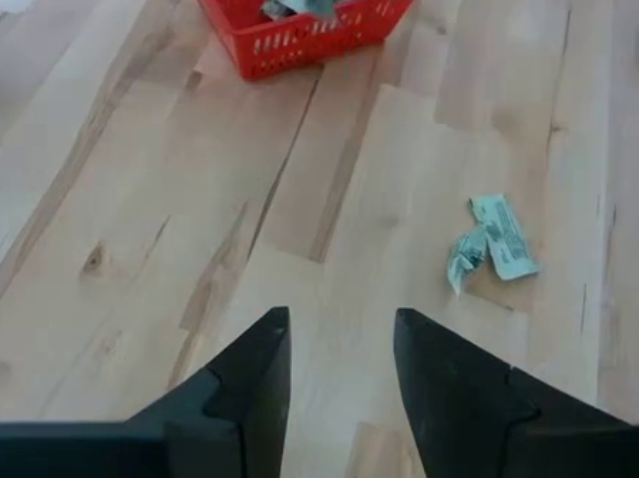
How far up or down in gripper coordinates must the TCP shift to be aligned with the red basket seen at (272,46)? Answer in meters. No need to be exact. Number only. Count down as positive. -0.08
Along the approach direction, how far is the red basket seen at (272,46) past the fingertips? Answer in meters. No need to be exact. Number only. 0.23
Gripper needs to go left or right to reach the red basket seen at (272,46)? left
